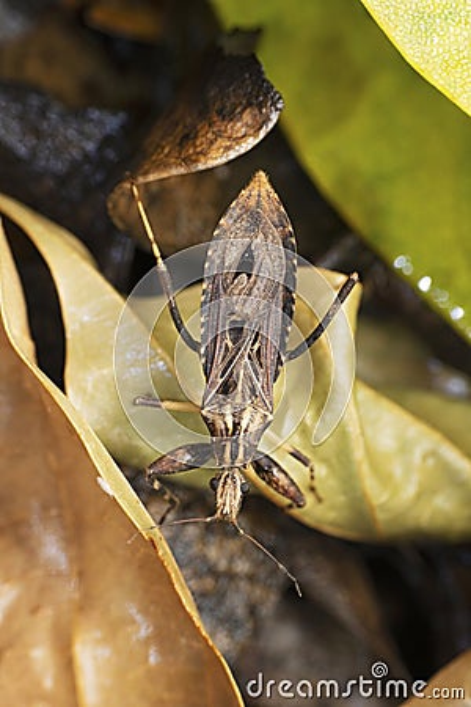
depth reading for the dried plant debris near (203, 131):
8.8 cm
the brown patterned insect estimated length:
2.0 cm
